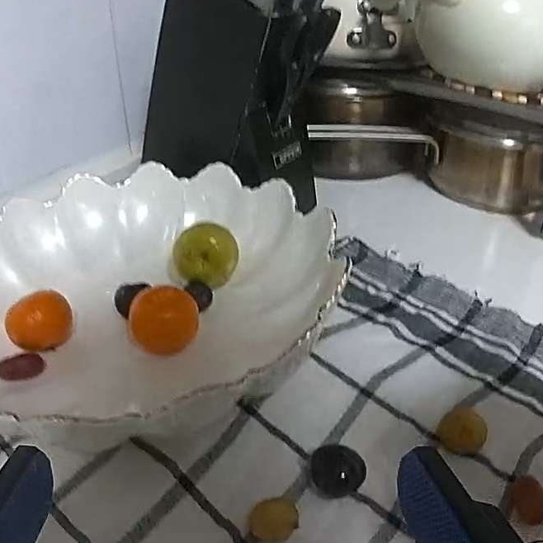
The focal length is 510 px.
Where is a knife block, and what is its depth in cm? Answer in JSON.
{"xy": [214, 83], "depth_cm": 38.1}
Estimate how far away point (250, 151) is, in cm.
40.2
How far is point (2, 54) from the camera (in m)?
0.37
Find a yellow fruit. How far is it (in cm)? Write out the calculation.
Pixel: (272, 519)
Endpoints: (247, 524), (299, 516)
Apparent size = sqrt((299 - 247)**2 + (524 - 516)**2) = 53 px
Real size ~ 2.4 cm
Distance from the camera = focal length * real size / apparent size = 510 * 2.4 / 53 = 23.1 cm
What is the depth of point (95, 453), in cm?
27.6
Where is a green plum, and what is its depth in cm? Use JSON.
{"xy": [205, 253], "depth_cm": 35.7}
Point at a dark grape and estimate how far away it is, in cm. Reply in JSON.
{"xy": [337, 468], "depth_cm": 23.6}
